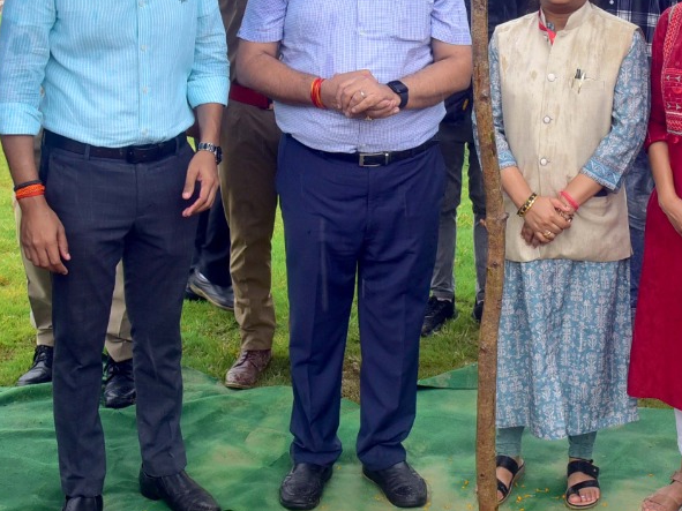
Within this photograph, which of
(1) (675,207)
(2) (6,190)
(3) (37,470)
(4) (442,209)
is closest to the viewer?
(1) (675,207)

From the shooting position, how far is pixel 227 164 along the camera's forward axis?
211 inches

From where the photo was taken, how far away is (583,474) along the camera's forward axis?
4202 millimetres

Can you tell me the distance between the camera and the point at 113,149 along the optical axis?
3750 millimetres

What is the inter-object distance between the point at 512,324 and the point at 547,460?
0.72 meters

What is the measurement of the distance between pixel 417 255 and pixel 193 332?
2.06 meters

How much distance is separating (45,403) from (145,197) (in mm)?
1597

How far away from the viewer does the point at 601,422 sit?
4101 mm

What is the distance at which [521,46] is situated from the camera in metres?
3.96

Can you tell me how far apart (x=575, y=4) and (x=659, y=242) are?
0.84 meters

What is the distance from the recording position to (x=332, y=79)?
3.85m

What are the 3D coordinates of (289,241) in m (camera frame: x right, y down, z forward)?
(-0.17, -0.05, 4.18)

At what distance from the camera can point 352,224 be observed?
4000 millimetres

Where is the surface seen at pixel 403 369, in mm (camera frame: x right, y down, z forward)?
(222, 393, 4187)

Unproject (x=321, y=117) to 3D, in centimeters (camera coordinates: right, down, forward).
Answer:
(-6, -46, 394)

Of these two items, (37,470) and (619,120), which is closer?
(619,120)

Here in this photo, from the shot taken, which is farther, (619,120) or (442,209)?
(442,209)

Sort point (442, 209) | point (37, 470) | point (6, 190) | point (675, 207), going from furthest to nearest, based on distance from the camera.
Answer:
point (6, 190) → point (442, 209) → point (37, 470) → point (675, 207)

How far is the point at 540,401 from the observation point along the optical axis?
4.07m

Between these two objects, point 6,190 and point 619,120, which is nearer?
point 619,120

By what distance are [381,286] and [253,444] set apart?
95 cm

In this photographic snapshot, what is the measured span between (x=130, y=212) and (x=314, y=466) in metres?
1.12

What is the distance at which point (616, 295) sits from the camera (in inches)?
158
